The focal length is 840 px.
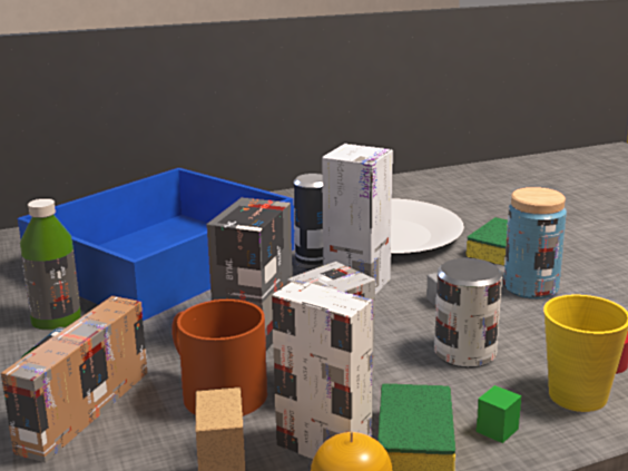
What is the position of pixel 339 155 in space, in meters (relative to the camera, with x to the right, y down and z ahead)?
(0.033, -0.106, 1.112)

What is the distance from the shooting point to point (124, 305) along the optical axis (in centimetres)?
93.8

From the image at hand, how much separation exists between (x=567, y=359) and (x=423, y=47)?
0.872m

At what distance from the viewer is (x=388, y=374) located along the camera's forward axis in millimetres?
969

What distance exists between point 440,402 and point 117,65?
32.76 inches

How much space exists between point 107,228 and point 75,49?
294 millimetres

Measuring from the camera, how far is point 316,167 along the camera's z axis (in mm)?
1593

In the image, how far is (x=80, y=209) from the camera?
4.240ft

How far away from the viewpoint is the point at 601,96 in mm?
1794

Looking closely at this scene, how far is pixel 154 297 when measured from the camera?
110.7 centimetres

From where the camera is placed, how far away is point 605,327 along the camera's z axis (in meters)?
0.914

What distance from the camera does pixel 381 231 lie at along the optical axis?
1143 millimetres

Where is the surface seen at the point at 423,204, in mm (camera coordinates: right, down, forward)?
(188, -53, 1434)

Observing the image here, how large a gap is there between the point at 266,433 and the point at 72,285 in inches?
14.29

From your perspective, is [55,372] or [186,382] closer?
[55,372]

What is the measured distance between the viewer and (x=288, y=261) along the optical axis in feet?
3.478

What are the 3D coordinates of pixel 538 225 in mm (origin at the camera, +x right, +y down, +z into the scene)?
(294, -13, 1094)

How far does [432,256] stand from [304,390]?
525mm

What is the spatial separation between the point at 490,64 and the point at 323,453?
111.6cm
